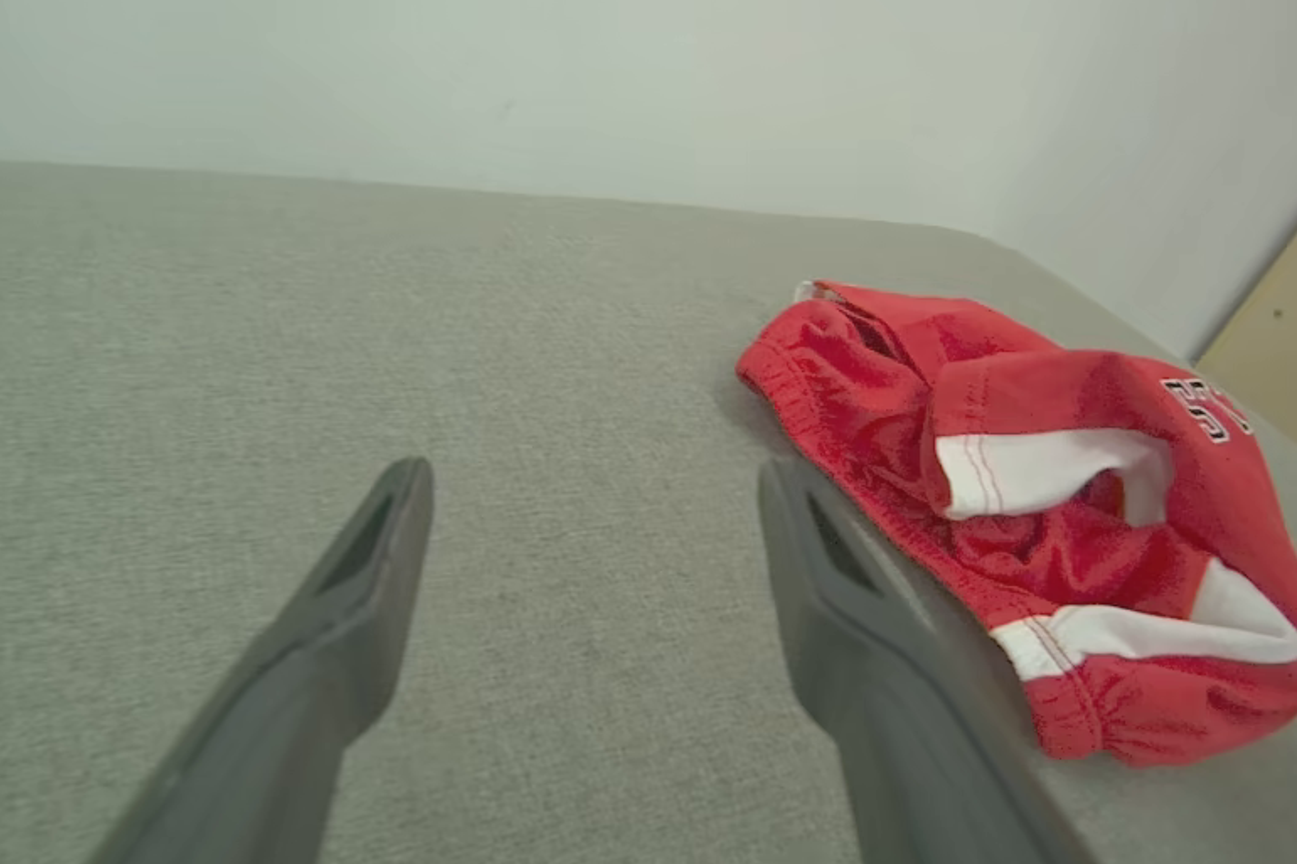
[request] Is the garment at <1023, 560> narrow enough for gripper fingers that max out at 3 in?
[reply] no
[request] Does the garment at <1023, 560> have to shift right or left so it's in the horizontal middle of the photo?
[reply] left
